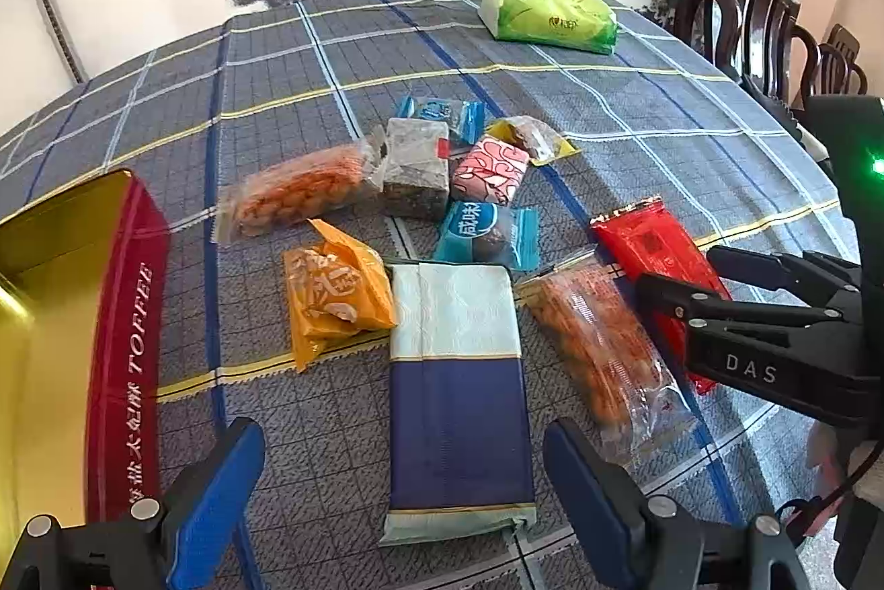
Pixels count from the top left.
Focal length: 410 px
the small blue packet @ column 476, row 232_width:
29 mm.
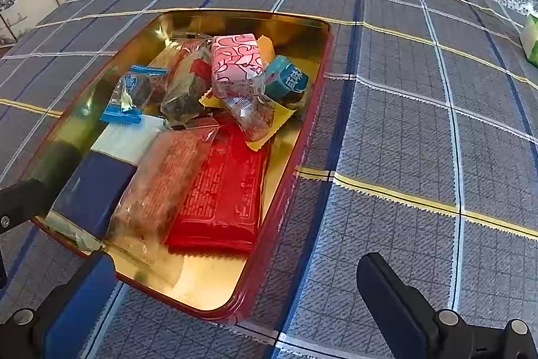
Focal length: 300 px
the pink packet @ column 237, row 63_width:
31 mm.
